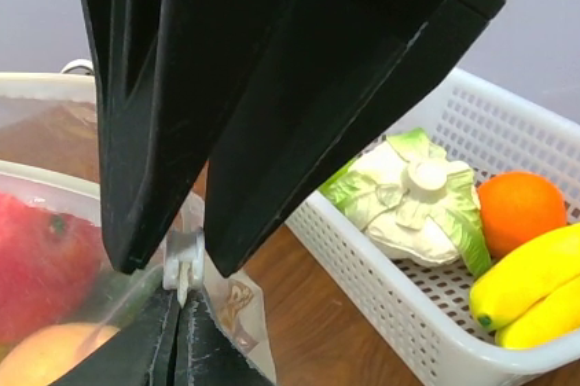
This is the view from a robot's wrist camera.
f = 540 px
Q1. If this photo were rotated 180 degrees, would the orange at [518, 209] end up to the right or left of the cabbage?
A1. Left

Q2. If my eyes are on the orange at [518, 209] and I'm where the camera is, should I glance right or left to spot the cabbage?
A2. Left

